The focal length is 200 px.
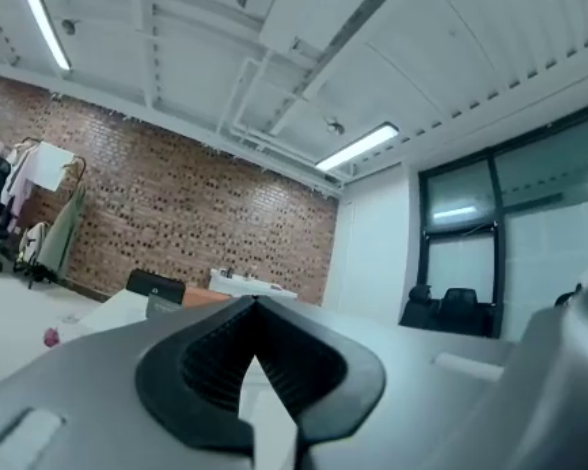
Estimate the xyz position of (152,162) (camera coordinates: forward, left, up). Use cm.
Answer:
(211.6, 180.0, 90.5)

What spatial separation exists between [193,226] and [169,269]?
0.627 m

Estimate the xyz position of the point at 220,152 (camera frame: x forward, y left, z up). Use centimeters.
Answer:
(260.6, 101.8, 116.0)

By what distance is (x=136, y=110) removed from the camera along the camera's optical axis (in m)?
1.946

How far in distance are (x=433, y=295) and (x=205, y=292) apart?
2493mm

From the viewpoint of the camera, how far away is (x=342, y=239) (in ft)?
10.967

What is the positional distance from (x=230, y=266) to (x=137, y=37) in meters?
2.875

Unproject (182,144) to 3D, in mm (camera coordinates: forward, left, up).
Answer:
(2324, 1491, 1214)

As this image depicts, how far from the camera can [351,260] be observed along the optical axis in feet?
10.076

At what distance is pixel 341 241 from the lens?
336.3 cm

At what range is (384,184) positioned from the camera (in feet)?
9.328

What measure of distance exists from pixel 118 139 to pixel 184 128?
922mm

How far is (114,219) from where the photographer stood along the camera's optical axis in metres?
1.880

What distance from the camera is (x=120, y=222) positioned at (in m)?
1.917

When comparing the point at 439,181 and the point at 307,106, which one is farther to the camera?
the point at 439,181

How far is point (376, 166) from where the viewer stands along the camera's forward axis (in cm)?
289.0

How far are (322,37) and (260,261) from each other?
8.475ft

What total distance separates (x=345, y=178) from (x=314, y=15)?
8.002 feet

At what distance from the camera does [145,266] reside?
2.071m

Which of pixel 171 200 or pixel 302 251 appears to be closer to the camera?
pixel 171 200

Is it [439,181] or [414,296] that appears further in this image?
[439,181]
